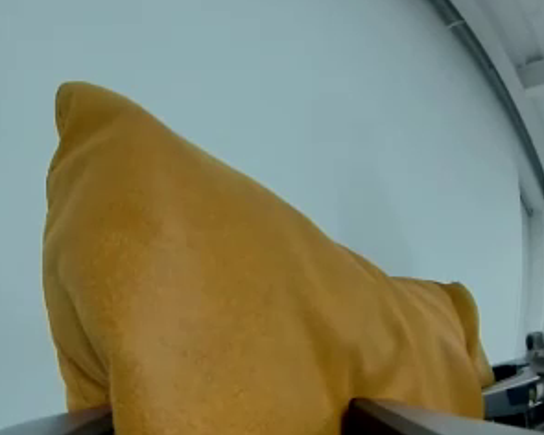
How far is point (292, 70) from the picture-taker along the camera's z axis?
0.586 metres

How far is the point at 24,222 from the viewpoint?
279 mm

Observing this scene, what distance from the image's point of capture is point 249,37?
1.792 feet

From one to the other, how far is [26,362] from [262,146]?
19.04 inches

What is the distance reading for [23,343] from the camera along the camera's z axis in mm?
242

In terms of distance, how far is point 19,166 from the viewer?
0.946 feet

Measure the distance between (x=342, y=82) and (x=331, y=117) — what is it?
0.132 m

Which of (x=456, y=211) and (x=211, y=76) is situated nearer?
(x=211, y=76)

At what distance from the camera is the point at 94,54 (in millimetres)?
374

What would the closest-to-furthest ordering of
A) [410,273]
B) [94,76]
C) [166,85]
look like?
1. [94,76]
2. [166,85]
3. [410,273]

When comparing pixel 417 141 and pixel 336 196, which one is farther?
pixel 417 141

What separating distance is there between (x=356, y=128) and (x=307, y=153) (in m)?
0.193

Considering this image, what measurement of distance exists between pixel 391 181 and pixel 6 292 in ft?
2.579

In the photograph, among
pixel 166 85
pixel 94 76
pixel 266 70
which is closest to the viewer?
pixel 94 76

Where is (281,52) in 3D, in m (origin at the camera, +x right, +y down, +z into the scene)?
(0.022, -0.360, 0.583)

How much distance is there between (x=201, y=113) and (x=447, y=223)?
2.601 ft

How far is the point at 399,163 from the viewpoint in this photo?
0.727 metres

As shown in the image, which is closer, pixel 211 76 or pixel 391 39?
pixel 211 76

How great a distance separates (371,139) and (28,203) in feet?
2.290

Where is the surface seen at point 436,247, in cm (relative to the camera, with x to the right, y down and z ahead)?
(48.6, 7.5, 75.9)

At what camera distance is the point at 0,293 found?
0.796ft

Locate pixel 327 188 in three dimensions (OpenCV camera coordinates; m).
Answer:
(0.110, -0.058, 0.559)

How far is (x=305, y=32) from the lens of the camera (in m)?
0.648
